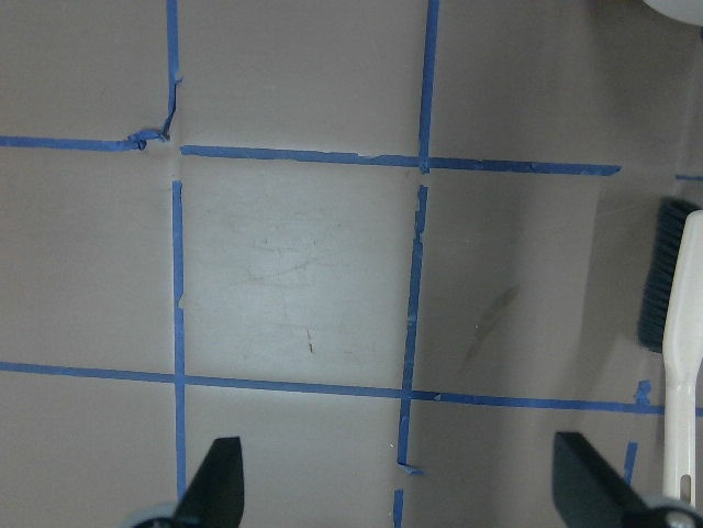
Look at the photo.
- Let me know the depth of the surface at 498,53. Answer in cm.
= 46.4
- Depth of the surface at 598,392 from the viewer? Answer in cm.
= 52.5
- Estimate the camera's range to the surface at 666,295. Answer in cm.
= 50.1
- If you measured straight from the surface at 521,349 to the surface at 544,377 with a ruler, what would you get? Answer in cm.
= 4.0
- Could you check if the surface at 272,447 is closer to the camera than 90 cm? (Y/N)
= Y
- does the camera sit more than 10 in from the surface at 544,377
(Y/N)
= Y
